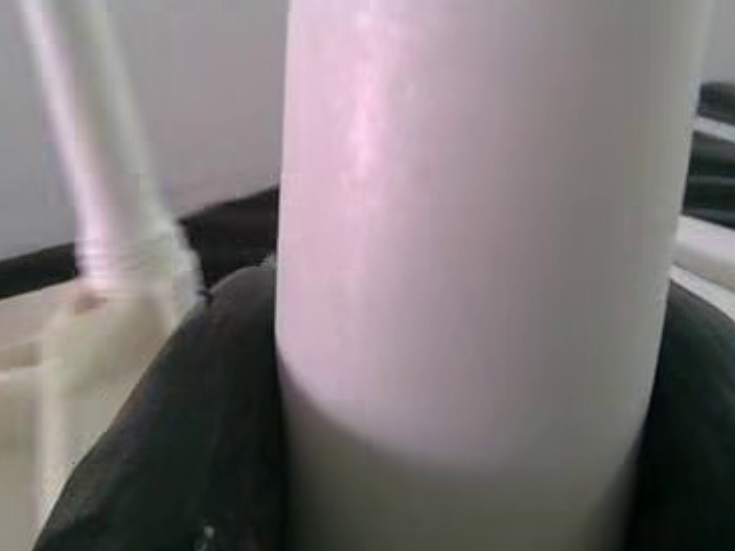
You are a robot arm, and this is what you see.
Under 4 inches from the camera, the white table leg @ [497, 116]? Reply YES or NO.
=> YES.
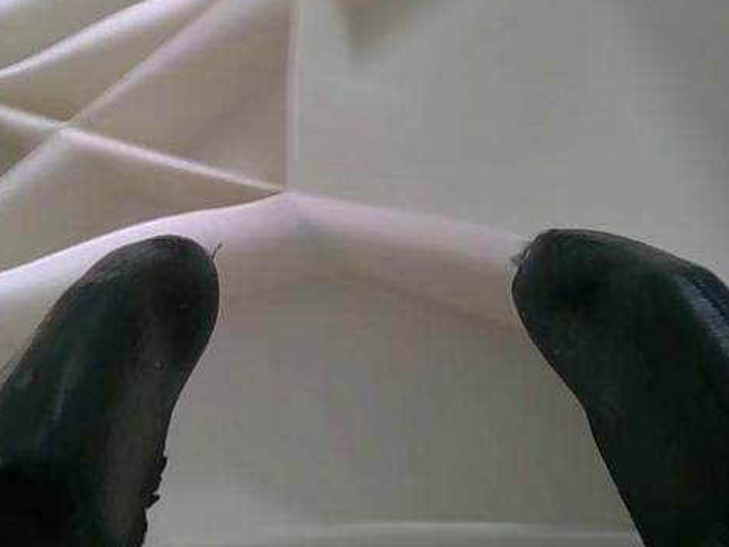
Under 7 inches from the camera, point [599, 343]? Reply YES or NO.
=> YES.
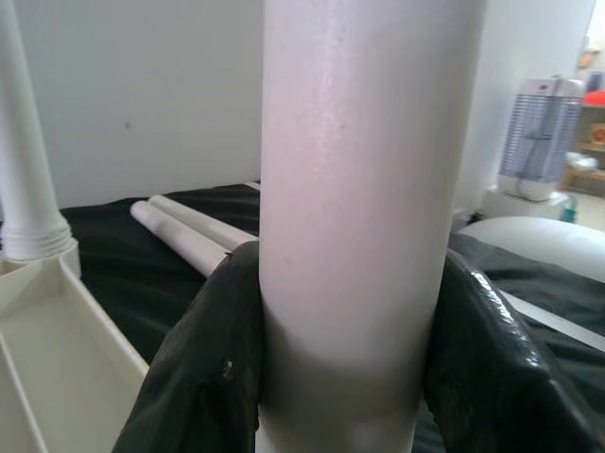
Under 4 inches from the camera, point [339, 236]? Reply YES or NO.
=> YES.
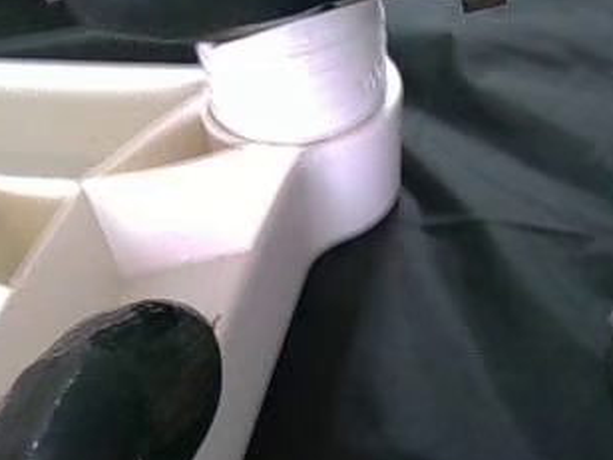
Under 20 inches from the camera, point [448, 447]? Reply YES or NO.
=> YES.
